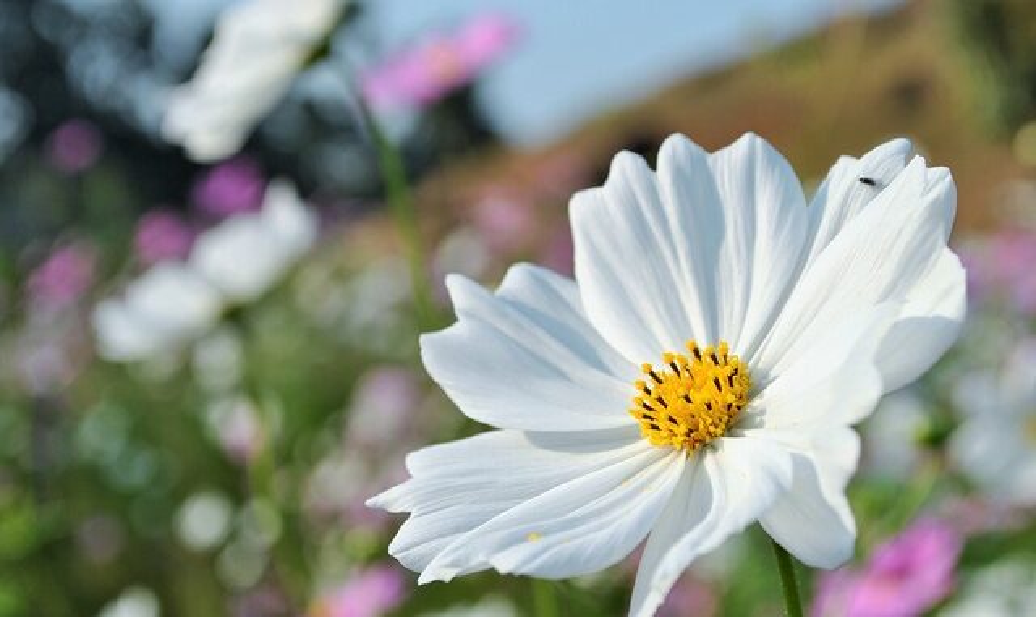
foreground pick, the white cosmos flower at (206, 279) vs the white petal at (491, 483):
white petal
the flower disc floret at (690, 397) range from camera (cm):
33
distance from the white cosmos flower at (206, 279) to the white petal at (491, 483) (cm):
32
